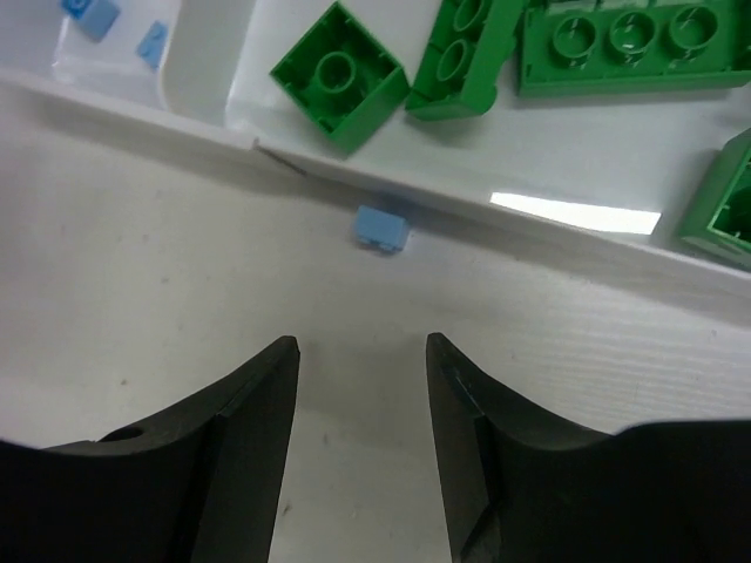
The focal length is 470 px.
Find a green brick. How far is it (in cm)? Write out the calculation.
Position in the image: (340, 75)
Edges: (301, 37), (385, 121)
Apparent size = √((385 - 301)² + (121 - 37)²) = 119 px
Physical size ≈ 3.7 cm
Depth = focal length × physical size / apparent size = 470 × 3.7 / 119 = 14.6 cm
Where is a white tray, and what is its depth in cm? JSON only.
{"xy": [611, 167], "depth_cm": 14.8}
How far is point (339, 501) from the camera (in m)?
0.174
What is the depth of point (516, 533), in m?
0.060
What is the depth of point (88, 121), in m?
0.200
